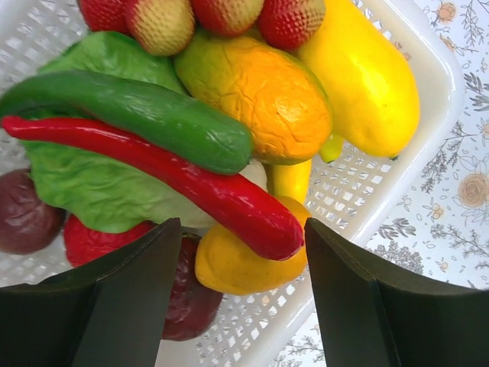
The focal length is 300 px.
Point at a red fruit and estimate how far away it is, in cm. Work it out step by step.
Location: (287, 22)
Endpoints: (257, 25), (320, 25)
Span in pixels = 320 − 257 = 63 px
Actual span ≈ 3.6 cm
Depth = focal length × actual span ÷ span in pixels = 300 × 3.6 ÷ 63 = 17.1 cm
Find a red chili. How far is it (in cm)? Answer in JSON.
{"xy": [231, 199], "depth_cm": 16.0}
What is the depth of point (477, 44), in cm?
32.1
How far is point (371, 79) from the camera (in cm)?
18.3
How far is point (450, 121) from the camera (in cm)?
20.9
